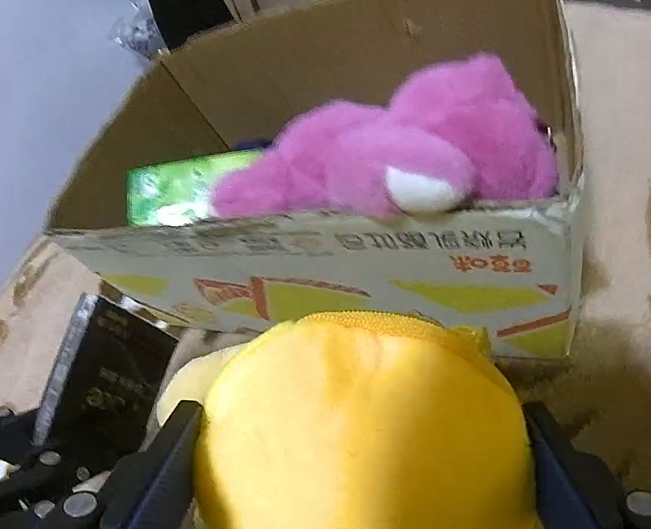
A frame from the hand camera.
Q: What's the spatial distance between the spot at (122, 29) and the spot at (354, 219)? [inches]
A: Looks like 50 inches.
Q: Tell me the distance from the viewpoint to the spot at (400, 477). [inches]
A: It's 3 inches away.
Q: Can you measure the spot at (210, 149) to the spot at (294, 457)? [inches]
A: Around 11 inches.
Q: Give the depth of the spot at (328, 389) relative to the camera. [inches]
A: The camera is 4 inches from the spot at (328, 389).
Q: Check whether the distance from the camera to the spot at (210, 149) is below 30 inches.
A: Yep
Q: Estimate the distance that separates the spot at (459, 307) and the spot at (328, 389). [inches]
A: About 3 inches, straight-line.
